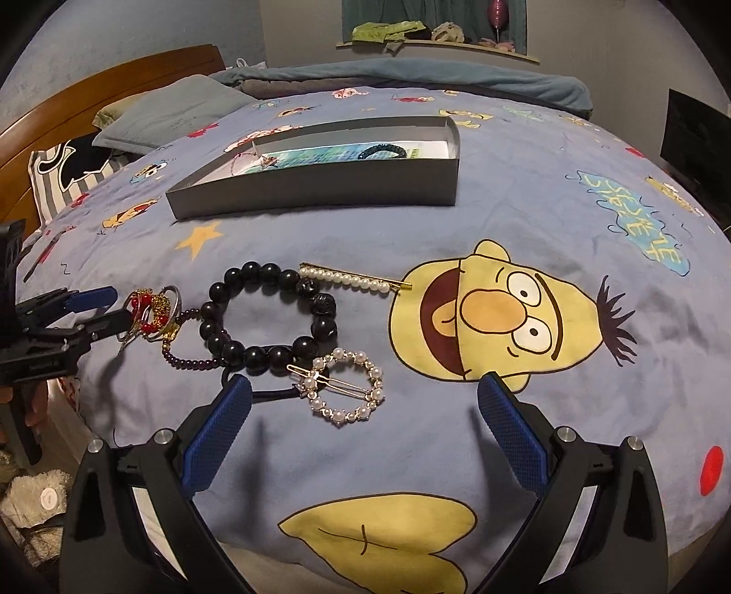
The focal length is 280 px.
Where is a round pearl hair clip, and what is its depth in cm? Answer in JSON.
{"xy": [313, 380], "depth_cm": 13.6}
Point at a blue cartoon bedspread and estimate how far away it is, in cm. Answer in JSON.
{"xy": [574, 275], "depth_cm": 13.8}
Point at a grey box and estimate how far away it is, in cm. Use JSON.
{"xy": [379, 182], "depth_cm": 18.3}
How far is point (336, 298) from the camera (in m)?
0.16
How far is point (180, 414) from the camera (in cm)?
13.5
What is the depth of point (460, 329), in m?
0.14
